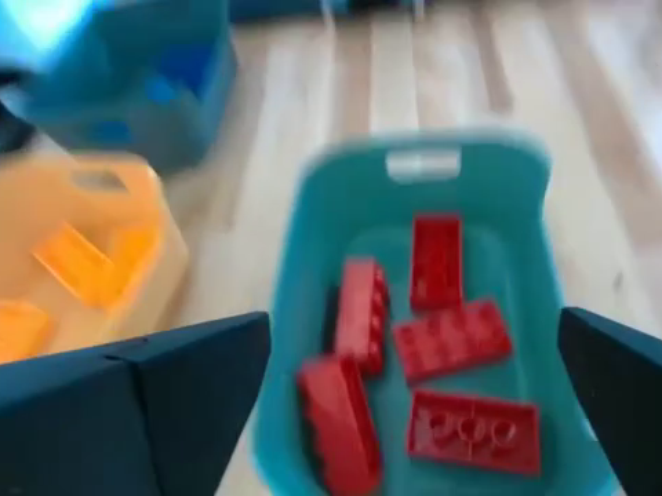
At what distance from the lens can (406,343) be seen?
0.253 m

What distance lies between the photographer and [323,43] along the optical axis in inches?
20.26

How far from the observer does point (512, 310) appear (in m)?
0.272

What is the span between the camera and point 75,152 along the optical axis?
1.291 feet

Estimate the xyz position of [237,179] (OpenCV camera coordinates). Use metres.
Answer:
(-0.081, -0.060, 0.404)

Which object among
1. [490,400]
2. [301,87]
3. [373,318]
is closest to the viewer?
[490,400]

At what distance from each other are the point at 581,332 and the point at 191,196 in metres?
0.363

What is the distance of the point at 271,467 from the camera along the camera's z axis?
0.179m

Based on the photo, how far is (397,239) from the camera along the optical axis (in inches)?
12.60

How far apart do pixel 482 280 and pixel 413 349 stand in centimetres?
7.6

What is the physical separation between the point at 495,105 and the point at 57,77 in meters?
0.399

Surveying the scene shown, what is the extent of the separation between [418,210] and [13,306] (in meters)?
0.292

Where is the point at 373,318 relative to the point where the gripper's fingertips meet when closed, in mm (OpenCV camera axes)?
(4, 21, 150)

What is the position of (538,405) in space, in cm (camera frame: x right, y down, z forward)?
(11.2, 8.5, 22.9)

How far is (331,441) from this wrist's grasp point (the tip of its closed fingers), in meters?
0.136

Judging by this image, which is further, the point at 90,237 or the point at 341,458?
the point at 90,237

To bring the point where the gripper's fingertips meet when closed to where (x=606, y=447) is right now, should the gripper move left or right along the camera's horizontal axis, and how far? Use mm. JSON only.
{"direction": "right", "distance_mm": 34}

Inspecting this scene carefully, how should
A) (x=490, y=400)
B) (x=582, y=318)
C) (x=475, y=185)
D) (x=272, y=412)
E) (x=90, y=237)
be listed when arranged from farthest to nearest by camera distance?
(x=90, y=237), (x=475, y=185), (x=490, y=400), (x=272, y=412), (x=582, y=318)

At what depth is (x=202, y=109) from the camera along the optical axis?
396 mm

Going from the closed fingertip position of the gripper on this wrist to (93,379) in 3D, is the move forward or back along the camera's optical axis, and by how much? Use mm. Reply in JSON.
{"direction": "back", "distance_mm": 52}

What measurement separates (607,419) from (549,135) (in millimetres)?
334

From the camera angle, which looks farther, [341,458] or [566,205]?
[566,205]

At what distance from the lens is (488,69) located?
429 mm

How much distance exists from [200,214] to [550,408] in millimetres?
299

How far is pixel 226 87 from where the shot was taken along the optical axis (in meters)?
0.466

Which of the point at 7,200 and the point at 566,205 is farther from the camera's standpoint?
the point at 7,200

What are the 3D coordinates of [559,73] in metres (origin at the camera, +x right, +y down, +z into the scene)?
(0.217, -0.166, 0.405)
